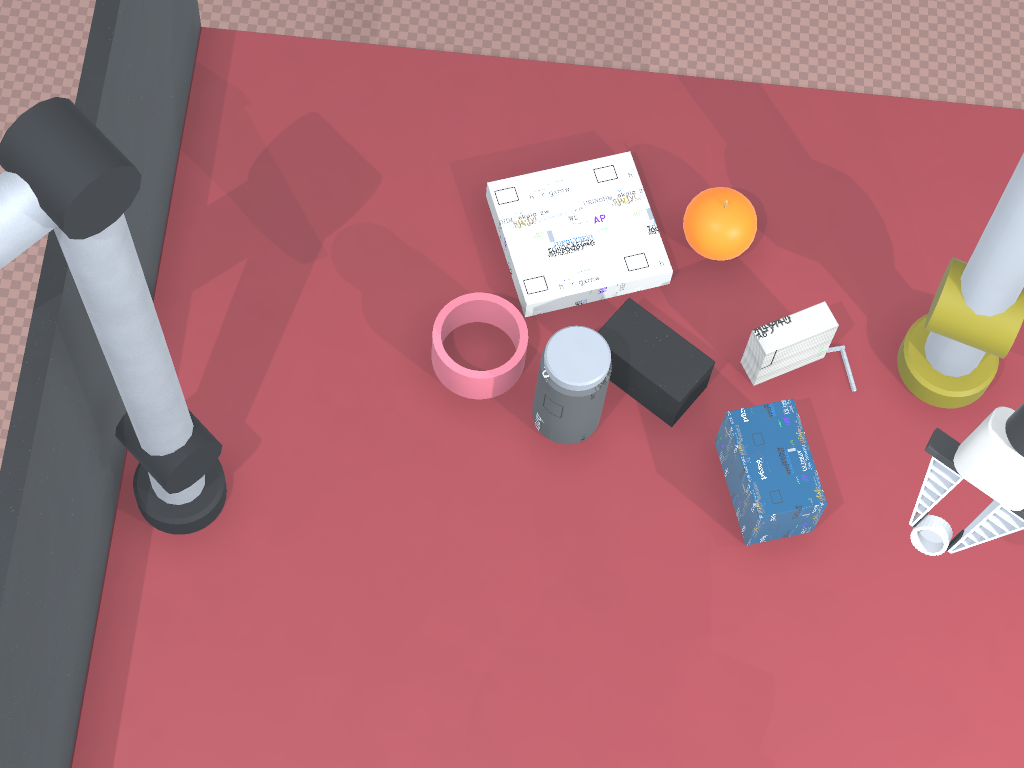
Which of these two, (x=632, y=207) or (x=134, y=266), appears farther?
(x=632, y=207)

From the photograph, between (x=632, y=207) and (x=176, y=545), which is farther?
(x=632, y=207)

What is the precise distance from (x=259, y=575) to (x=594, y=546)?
31.5cm

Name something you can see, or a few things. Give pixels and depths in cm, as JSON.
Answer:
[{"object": "box", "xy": [578, 234], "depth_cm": 200.9}]

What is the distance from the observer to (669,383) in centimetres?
191.1

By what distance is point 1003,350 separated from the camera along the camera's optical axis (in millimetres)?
1864

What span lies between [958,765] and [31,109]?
3.384ft

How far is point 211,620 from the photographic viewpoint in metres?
1.850

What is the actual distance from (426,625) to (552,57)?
1421 millimetres

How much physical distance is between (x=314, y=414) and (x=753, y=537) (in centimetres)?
43.5

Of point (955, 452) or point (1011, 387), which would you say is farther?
point (1011, 387)

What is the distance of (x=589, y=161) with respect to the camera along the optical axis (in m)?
2.046

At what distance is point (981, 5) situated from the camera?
3.164m

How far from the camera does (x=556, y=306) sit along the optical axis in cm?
199.6

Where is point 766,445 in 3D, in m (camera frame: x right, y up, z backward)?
(0.237, -0.057, -1.875)

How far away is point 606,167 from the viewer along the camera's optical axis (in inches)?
80.47

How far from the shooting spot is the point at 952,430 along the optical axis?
1974mm

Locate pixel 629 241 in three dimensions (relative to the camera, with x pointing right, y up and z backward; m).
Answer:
(0.117, 0.142, -2.009)
